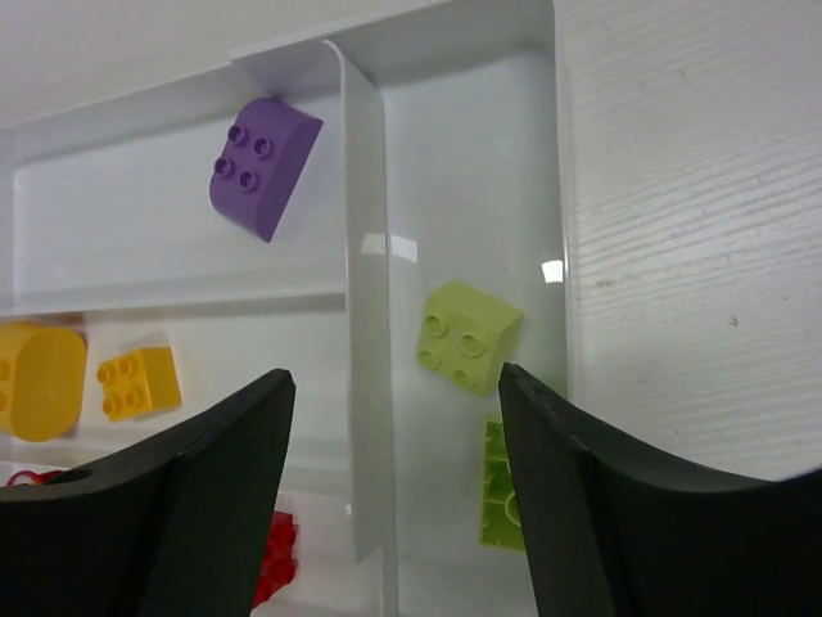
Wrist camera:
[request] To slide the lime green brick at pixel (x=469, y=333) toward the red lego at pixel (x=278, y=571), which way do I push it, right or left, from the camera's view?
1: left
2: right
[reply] 1
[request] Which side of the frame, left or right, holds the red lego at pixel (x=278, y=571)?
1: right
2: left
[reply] 2
